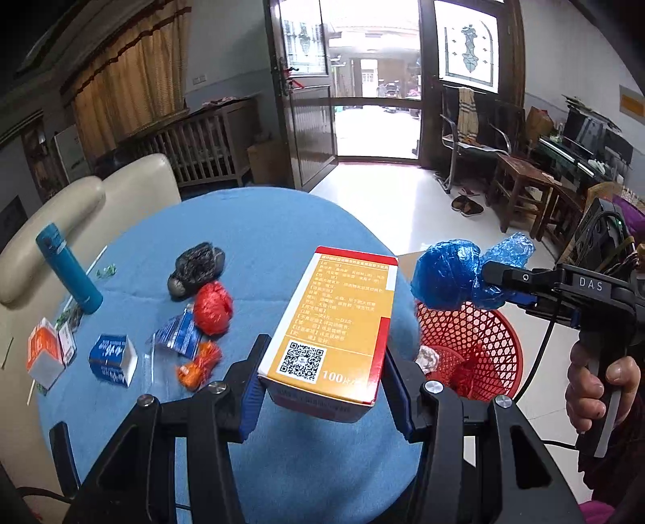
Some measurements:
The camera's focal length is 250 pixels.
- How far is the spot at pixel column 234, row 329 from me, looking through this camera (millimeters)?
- About 316 mm
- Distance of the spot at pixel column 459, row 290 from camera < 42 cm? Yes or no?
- Yes
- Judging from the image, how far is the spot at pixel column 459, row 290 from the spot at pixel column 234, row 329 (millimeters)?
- About 274 mm
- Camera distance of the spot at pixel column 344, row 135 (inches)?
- About 93.0 in
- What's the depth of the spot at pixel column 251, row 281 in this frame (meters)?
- About 0.381 m
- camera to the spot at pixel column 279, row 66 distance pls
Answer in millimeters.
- About 1054 mm
